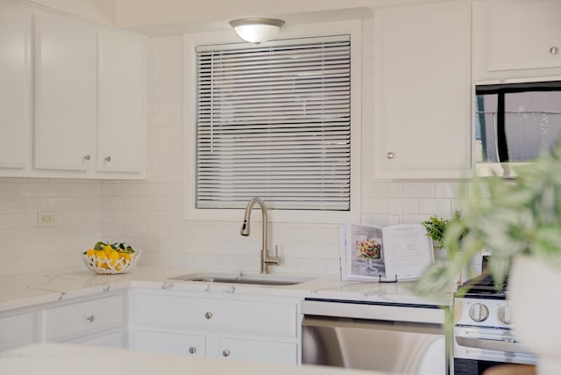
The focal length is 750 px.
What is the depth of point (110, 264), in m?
4.035
